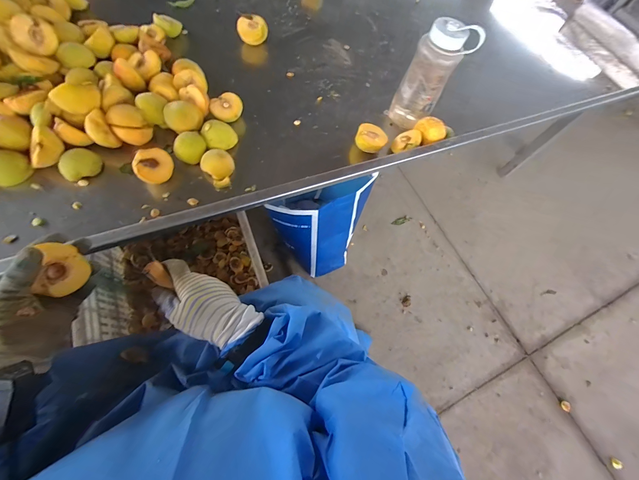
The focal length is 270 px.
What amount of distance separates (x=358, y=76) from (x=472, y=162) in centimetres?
64.0

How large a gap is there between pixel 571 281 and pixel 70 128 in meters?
1.443

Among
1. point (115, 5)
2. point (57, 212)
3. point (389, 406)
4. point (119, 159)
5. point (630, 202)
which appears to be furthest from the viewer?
point (630, 202)

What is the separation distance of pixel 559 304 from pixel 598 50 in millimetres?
820

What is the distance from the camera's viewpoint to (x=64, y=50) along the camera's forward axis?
0.534 metres

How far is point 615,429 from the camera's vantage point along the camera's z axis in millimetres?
751

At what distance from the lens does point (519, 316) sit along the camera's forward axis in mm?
870

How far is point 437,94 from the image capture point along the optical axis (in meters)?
0.570

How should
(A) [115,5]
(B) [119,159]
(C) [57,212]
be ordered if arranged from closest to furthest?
(C) [57,212]
(B) [119,159]
(A) [115,5]

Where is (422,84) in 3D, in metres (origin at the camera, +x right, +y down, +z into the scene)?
(0.207, -0.314, 0.547)

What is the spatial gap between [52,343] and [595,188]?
5.287 feet

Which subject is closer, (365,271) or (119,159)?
(119,159)

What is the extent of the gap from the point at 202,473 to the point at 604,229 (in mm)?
1401

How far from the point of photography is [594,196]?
1042 millimetres

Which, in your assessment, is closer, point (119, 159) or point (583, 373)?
point (119, 159)

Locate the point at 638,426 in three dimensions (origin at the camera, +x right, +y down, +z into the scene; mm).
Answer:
(875, 510, 741)

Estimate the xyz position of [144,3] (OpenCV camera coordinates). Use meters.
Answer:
(-0.529, -0.713, 0.818)

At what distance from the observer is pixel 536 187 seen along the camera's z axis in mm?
1079

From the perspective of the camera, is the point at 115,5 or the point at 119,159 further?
the point at 115,5

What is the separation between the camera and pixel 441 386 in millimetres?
768

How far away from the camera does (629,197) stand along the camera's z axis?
1.036 metres

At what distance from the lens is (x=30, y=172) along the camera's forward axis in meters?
0.482

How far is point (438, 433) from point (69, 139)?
0.706m
